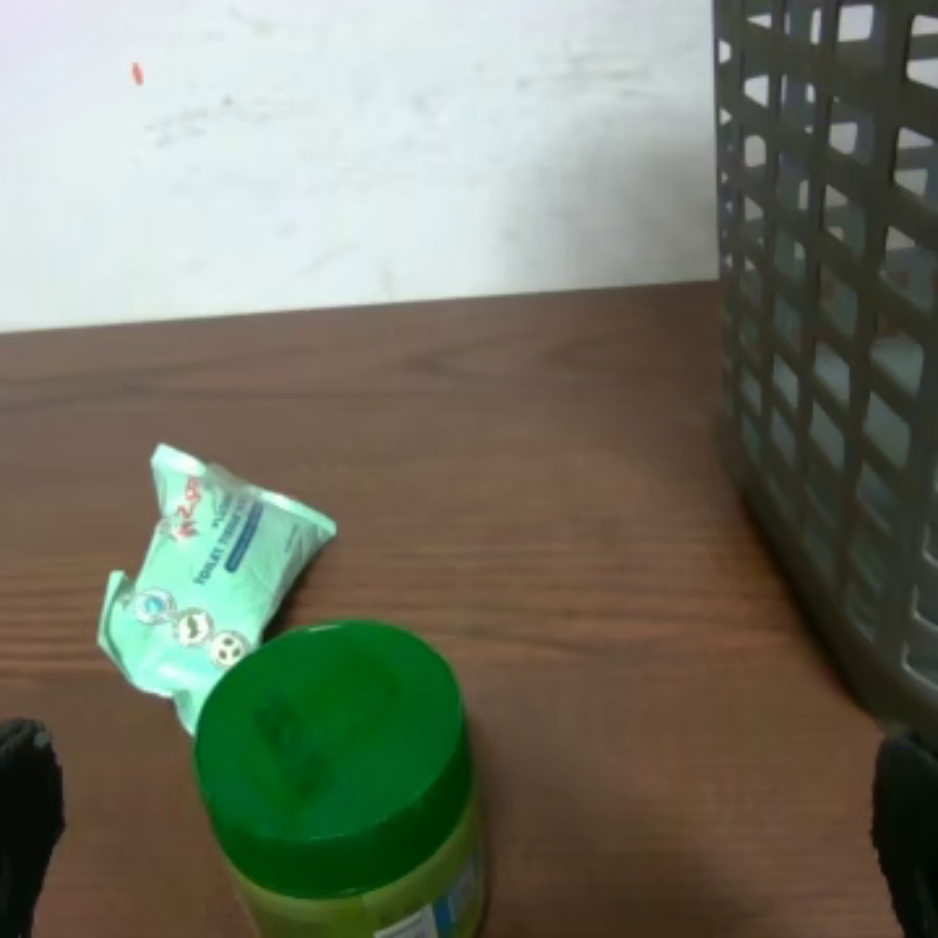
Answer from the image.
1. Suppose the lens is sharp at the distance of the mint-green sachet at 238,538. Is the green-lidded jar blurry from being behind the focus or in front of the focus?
In front of the focus.
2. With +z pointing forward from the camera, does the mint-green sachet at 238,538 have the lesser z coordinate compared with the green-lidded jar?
No.
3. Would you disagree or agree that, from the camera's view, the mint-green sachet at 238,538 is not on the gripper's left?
Disagree.
